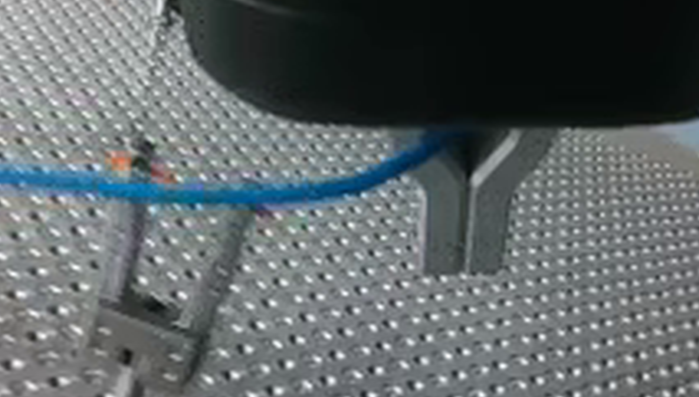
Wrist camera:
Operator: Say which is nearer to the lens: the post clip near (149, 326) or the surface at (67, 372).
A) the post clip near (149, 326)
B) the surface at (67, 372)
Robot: A
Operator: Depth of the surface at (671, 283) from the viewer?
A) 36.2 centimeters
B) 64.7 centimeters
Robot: B
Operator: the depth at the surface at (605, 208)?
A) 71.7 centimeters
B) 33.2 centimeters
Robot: A
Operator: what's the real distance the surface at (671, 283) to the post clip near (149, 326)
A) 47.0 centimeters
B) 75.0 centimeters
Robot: A
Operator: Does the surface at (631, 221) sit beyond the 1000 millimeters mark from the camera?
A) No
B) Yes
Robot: A
